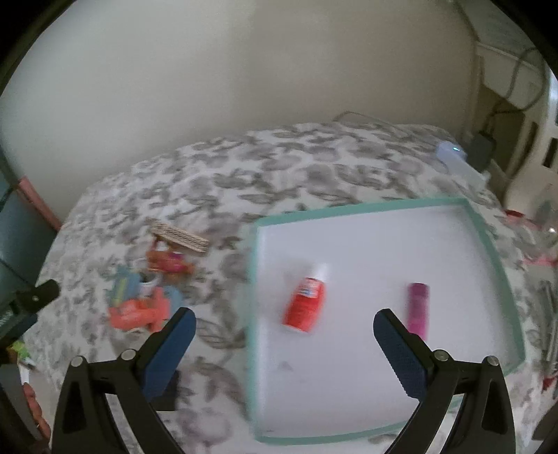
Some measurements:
Please verify whether the lens is less than 26 cm from the red bottle at pixel (306,306). Return JSON.
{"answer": true}
Give the 3D distance separating point (352,168) and the pink lighter at pixel (417,311). Use centimetres. Return JSON.
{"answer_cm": 23.6}
Determine the distance from the white tray at pixel (366,209) to the red bottle at pixel (306,306). Use centimetres. Return JSON.
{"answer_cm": 13.2}
How far off is point (386,255) from whoever took this picture, in centimetres? Return JSON.
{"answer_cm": 22.0}
What distance separates the white tray at pixel (366,209) from the camera, in centimetres? Return JSON.
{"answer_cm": 23.5}
Along the viewing direction, how far away is the pink lighter at pixel (417,311), in centimetres? Return JSON.
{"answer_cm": 17.1}
Point (352,168) — depth, in centimetres? Return JSON.
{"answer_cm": 31.4}
